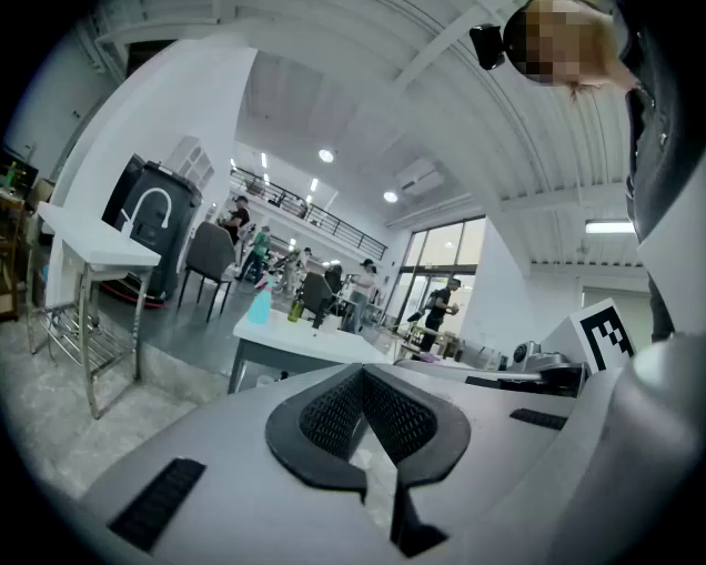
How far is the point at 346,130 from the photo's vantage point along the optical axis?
11.930 feet

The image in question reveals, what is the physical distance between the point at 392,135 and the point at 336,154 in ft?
6.29

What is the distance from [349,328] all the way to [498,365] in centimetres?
279.2

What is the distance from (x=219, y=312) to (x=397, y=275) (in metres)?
5.92

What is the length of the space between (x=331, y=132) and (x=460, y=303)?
5.84m

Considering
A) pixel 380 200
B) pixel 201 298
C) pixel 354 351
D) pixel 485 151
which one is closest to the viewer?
pixel 354 351

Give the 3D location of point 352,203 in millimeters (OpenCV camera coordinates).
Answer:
(-32, -3106, 6222)

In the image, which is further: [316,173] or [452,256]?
[316,173]

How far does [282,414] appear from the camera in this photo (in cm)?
5.5

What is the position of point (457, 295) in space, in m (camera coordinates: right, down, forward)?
(2.727, 0.352, 3.921)

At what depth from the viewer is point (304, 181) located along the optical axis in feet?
17.68

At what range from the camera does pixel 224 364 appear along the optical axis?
856mm

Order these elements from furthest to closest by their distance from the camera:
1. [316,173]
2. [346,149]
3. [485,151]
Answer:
[316,173] → [346,149] → [485,151]

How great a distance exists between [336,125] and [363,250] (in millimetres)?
4298

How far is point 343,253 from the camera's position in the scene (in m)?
6.18

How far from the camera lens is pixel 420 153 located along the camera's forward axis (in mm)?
3656

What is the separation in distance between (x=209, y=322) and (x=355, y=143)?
5.35m

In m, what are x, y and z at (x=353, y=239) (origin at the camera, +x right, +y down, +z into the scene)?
(0.019, -1.684, 6.372)

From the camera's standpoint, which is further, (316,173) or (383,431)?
(316,173)

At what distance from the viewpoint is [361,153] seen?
14.152ft

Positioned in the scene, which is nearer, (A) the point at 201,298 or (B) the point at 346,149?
(A) the point at 201,298

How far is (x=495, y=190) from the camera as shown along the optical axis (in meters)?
1.42

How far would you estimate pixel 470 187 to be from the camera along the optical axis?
4.916 feet
